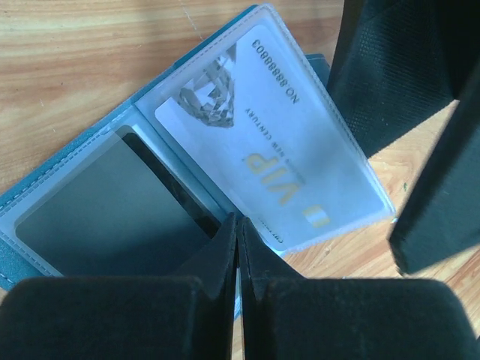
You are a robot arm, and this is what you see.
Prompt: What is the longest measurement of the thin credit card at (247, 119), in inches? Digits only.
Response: 3.4

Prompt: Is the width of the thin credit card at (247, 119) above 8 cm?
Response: nope

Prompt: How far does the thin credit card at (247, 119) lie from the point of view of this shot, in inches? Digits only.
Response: 4.6

